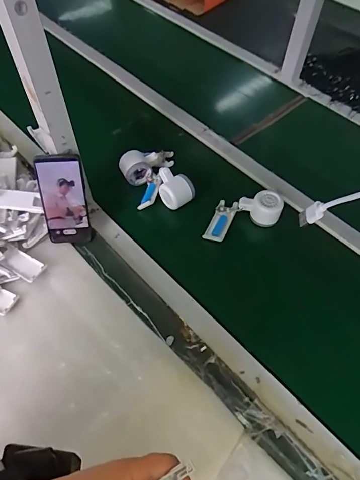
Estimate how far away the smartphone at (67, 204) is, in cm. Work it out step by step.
Edges: (57, 154), (72, 244)
Real span across the line of sight ≈ 16.2 cm
Apparent span = √((72 − 57)² + (244 − 154)²) = 91 px
Focal length ≈ 350 px
Distance = focal length × real span ÷ apparent span = 350 × 16.2 ÷ 91 = 62.3 cm
